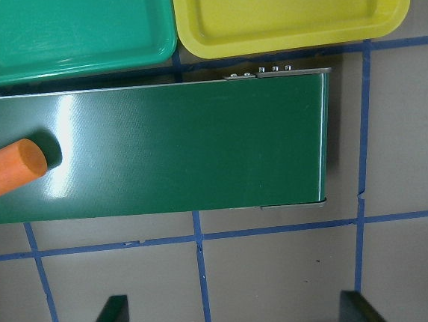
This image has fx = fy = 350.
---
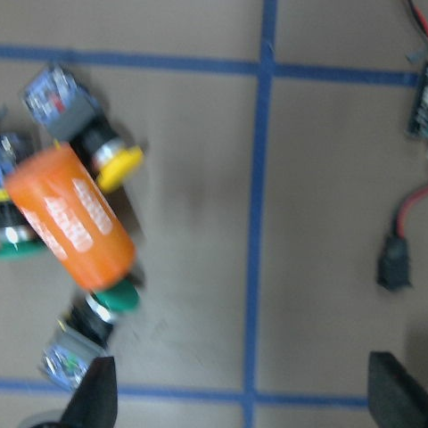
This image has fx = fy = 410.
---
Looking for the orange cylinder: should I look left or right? Left.
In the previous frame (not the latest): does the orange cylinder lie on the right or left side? Left.
